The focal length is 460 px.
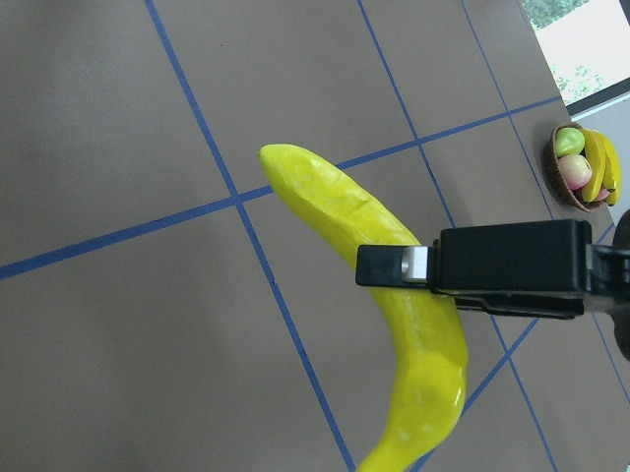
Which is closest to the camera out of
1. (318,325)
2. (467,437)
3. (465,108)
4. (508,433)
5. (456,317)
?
(456,317)

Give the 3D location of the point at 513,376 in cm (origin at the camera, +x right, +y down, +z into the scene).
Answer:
(34.1, 23.8, 78.5)

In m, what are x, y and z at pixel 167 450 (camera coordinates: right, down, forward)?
(-0.130, 0.188, 0.402)

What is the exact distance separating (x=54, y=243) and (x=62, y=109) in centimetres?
12.7

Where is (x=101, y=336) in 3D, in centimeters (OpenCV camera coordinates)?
(-18.3, 8.5, 39.2)

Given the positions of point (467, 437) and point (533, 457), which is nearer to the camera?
point (467, 437)

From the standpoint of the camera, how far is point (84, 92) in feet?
1.428

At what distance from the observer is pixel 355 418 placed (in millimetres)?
544

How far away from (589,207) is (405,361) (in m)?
1.109

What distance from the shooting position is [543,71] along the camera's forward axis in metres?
1.284

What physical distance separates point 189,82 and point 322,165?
312mm

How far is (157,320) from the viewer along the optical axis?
425 mm

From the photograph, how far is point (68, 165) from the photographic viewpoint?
0.410m

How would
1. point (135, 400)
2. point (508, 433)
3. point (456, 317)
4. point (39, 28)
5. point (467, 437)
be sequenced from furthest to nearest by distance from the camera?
point (508, 433)
point (467, 437)
point (39, 28)
point (135, 400)
point (456, 317)

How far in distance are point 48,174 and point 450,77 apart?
76.8cm

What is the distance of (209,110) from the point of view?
0.523m

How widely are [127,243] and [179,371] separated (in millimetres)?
129

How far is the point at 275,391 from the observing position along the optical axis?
1.589 feet

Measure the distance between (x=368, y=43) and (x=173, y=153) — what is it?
0.437 m

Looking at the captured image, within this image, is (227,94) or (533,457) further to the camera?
(533,457)

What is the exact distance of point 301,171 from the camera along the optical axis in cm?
27.2

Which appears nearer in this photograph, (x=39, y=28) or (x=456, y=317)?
(x=456, y=317)

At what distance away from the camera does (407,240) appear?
0.257 metres
